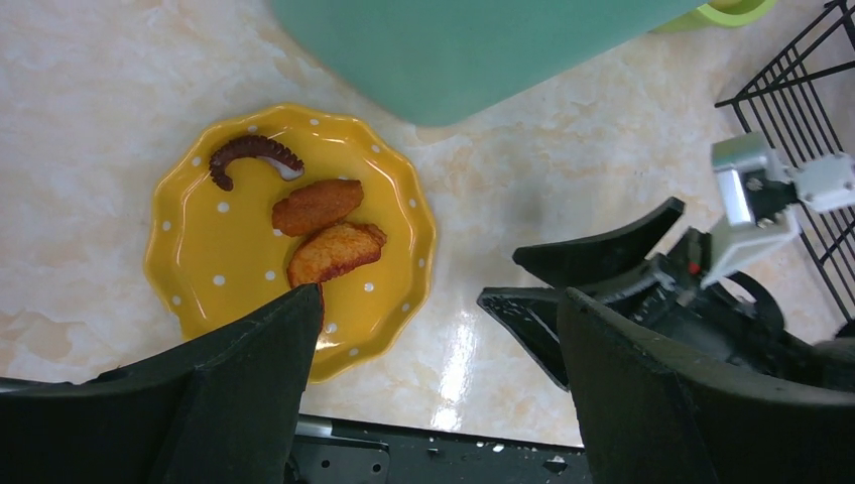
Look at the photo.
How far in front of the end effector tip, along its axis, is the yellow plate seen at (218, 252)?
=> 10.8 centimetres
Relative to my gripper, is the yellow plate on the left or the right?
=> left
